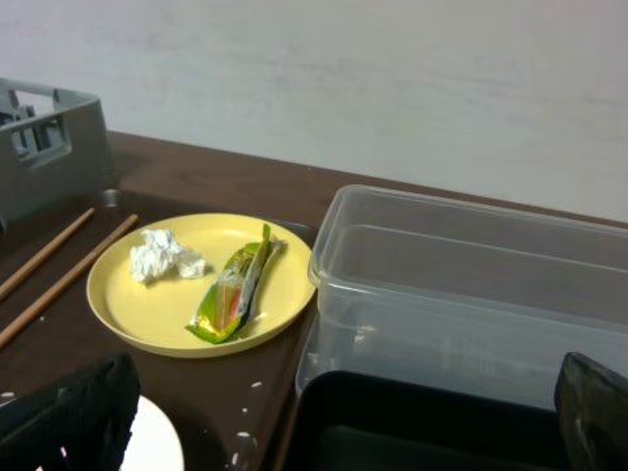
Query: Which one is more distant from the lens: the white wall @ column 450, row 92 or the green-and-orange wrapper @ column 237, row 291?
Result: The white wall
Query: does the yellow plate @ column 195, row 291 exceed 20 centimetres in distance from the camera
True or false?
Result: True
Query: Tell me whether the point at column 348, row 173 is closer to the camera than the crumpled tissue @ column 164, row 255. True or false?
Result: False
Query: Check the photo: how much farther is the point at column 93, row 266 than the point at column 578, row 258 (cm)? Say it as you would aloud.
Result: Seven centimetres
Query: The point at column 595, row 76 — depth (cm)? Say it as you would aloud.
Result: Forty-seven centimetres
